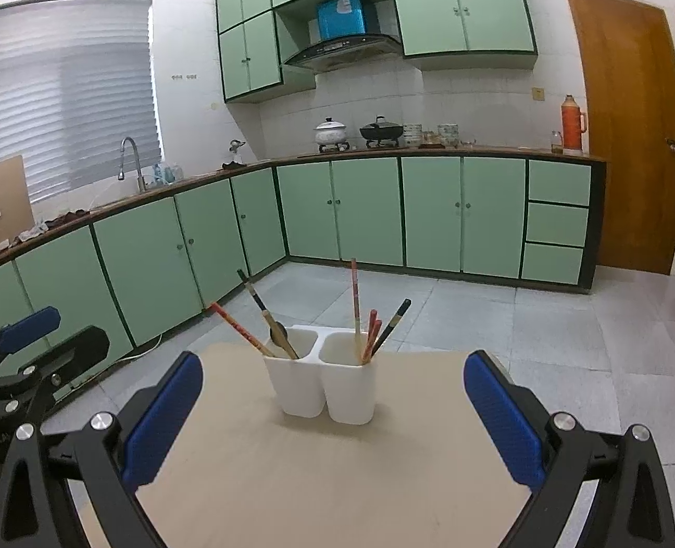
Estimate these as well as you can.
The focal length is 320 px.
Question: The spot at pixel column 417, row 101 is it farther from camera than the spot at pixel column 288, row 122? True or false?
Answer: false

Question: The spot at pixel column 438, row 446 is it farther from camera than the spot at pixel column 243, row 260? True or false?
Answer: false

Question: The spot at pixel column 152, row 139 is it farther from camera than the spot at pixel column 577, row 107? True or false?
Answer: true

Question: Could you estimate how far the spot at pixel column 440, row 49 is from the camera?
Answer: 1.39 m

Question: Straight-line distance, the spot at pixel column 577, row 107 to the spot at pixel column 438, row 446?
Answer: 1.84 m

